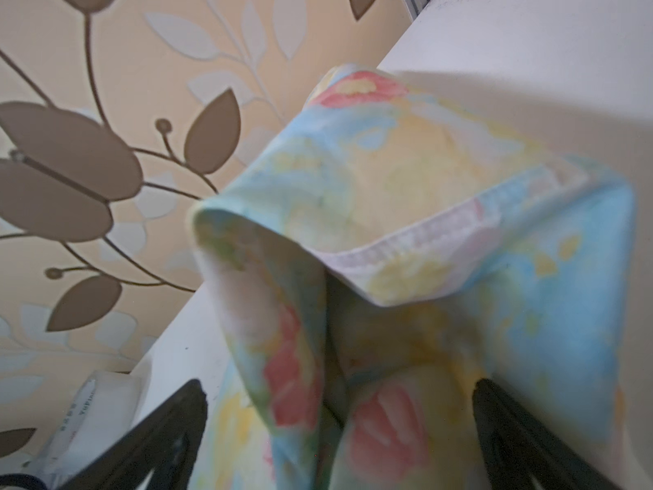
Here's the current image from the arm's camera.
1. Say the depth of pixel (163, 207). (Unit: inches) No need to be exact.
approximately 16 inches
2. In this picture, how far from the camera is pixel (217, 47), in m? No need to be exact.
approximately 0.33 meters
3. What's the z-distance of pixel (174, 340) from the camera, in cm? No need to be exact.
approximately 36 centimeters
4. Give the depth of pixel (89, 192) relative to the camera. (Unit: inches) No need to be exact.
approximately 14 inches
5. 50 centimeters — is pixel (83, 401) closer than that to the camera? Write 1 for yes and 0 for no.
1
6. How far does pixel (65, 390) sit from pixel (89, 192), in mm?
approximately 328 millimeters
